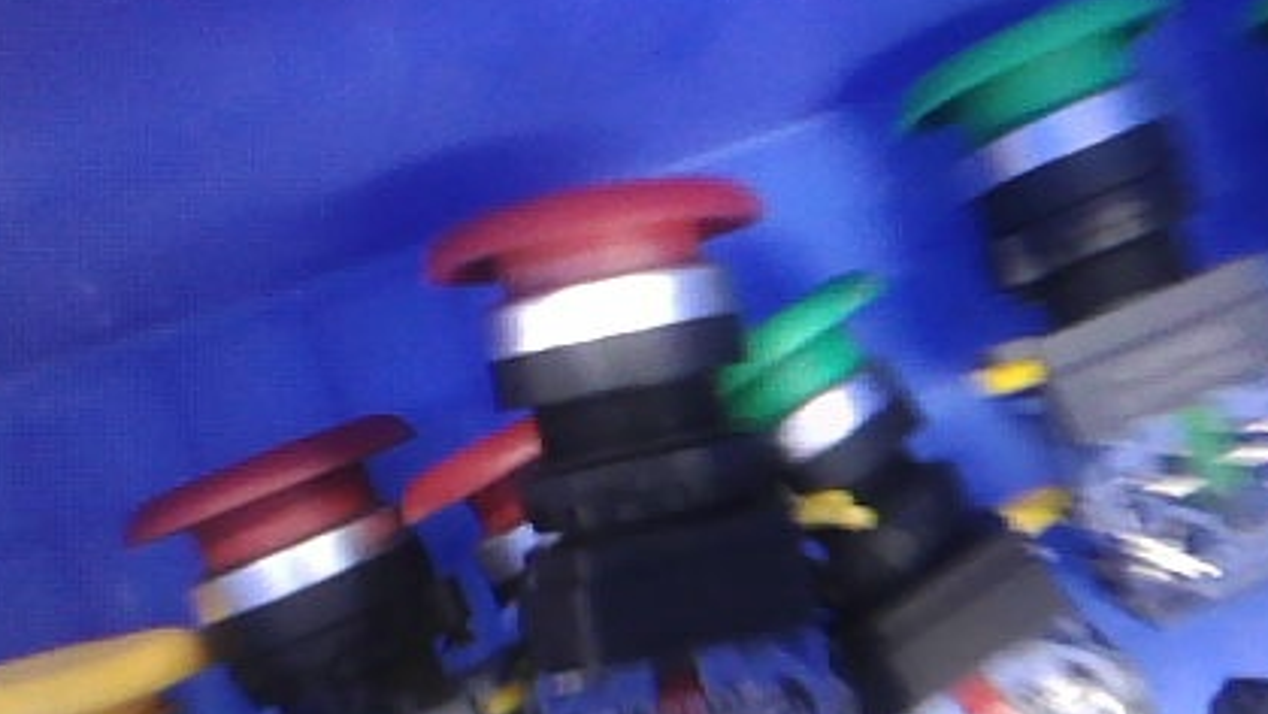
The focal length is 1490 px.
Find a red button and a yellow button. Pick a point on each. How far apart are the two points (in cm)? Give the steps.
Red button: at (279, 497), depth: about 17.5 cm
Yellow button: at (77, 694), depth: about 17.3 cm
Gap in the image plane: about 3.2 cm
Depth gap = 17.5 - 17.3 = 0.2 cm
Straight-line distance = sqrt(gap in the image plane^2 + depth gap^2) = sqrt(3.2^2 + 0.2^2) = 3.2 cm
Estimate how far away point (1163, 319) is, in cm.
18.2
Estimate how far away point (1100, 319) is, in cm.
18.3
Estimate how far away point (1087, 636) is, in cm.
18.0
